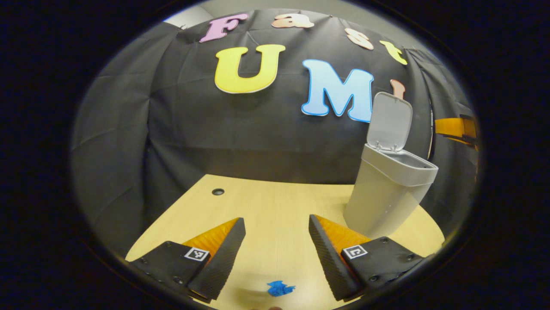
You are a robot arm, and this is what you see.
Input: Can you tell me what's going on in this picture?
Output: A fisheye view shows a two-fingered gripper over a light wooden table with a small bin and a crumpled blue item on it, in front of a black cloth backdrop decorated with colourful letters.
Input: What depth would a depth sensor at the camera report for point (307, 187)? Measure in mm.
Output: 652 mm.
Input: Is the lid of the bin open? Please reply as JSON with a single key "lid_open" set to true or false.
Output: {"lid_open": true}
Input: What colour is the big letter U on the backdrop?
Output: Yellow
